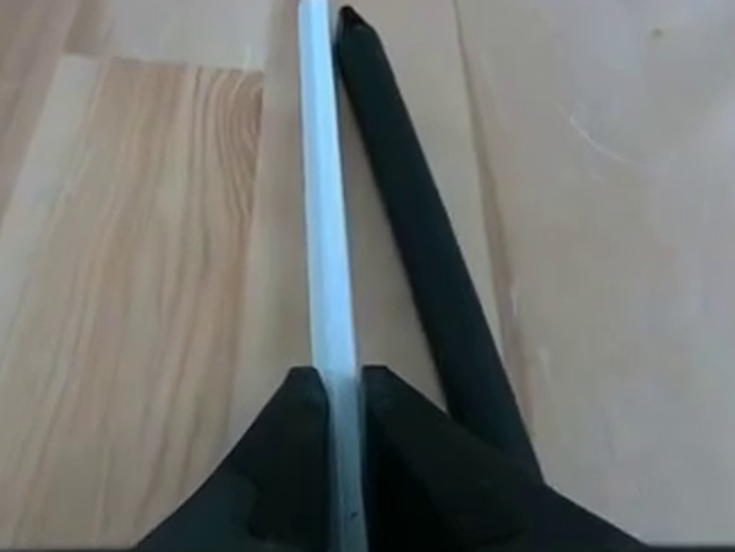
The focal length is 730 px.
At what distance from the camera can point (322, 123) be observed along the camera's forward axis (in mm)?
108

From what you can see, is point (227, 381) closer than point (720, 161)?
Yes

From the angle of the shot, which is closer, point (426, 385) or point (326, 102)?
point (426, 385)

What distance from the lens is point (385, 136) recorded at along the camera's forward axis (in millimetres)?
104

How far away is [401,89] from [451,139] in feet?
0.037

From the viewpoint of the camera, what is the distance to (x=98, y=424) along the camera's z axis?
0.251 feet

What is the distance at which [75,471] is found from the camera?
74mm

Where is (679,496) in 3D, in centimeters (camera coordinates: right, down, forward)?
(3.4, 2.5, 8.6)

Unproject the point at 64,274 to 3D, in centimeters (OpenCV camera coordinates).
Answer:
(-3.7, 0.0, 8.5)

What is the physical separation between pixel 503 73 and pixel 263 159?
40 millimetres

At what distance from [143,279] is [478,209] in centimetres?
4.5

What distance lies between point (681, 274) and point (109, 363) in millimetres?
74

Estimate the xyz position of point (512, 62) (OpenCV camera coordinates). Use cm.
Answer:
(2.2, -3.3, 11.7)

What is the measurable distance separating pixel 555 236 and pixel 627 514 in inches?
1.42

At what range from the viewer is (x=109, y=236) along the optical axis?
88 mm

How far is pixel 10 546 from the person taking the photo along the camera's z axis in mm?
69

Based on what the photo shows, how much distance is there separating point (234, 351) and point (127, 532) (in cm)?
2.3

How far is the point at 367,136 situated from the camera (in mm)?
106

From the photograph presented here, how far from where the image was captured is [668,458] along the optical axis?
0.290ft

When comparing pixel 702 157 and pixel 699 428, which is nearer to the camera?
pixel 699 428

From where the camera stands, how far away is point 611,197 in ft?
0.350
